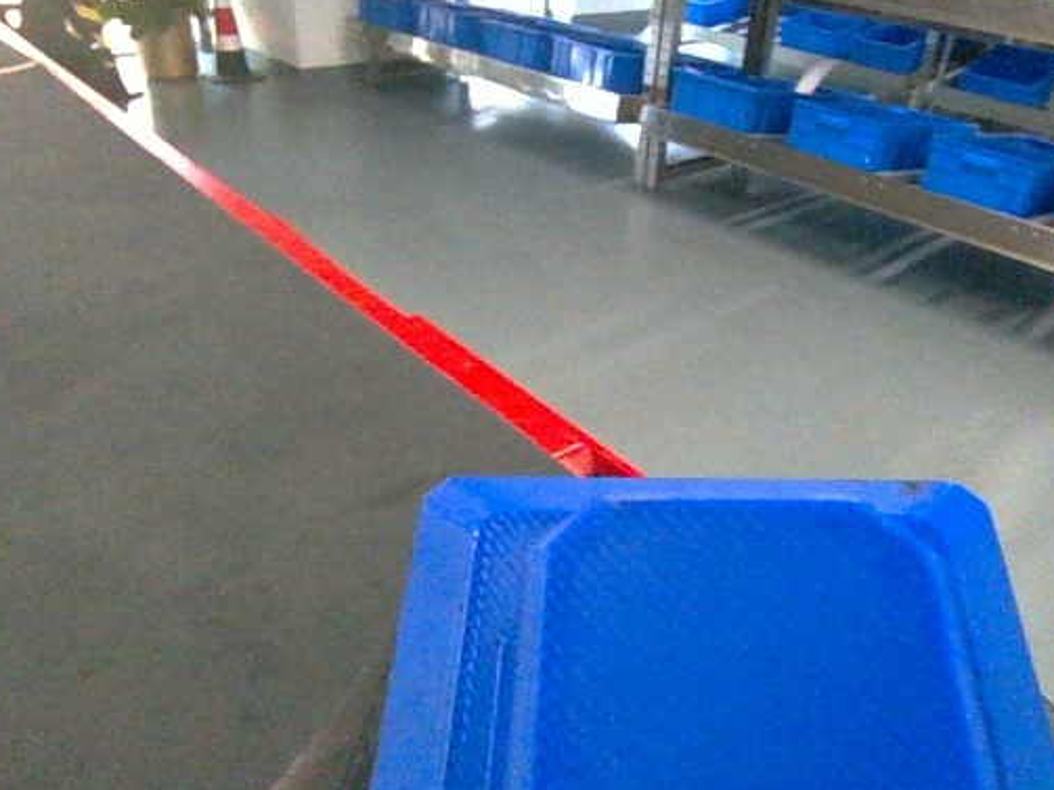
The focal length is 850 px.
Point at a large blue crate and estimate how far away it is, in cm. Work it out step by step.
Position in the image: (690, 688)
Edge pixels: (388, 687), (1038, 687)
Size in the image = 1038 - 388 = 650 px
True size ≈ 5.0 cm
Depth = focal length · true size / size in the image = 850 · 5.0 / 650 = 6.5 cm
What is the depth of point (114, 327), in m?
0.655
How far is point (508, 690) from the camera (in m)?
0.063
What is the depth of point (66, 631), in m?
0.401
